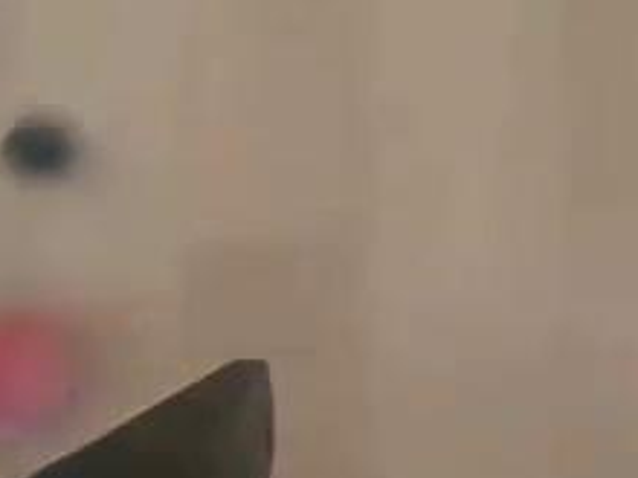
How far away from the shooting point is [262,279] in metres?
0.240

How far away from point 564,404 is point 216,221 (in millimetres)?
98

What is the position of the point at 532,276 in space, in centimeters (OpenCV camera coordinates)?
(5.4, 0.9, 23.1)

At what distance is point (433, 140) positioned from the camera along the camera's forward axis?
241 millimetres

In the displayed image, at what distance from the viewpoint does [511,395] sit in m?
0.226

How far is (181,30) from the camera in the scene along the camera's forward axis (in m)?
0.255

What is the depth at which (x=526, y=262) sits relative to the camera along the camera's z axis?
23.1 centimetres

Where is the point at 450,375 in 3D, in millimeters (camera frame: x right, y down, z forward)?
(33, 34, 230)

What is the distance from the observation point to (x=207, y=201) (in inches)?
9.68

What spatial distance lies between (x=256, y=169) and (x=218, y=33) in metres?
0.038

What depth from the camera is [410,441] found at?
0.749ft

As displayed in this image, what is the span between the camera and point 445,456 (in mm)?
226

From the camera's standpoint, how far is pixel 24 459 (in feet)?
0.796

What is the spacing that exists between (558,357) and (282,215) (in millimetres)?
78

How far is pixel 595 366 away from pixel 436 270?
46mm

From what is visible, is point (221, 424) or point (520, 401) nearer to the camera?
point (221, 424)

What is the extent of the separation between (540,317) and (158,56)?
0.392 ft

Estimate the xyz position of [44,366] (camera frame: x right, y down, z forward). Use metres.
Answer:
(-0.064, 0.031, 0.235)

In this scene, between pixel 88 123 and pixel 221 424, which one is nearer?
pixel 221 424

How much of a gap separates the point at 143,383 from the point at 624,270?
12.3 centimetres

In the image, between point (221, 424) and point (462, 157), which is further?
point (462, 157)
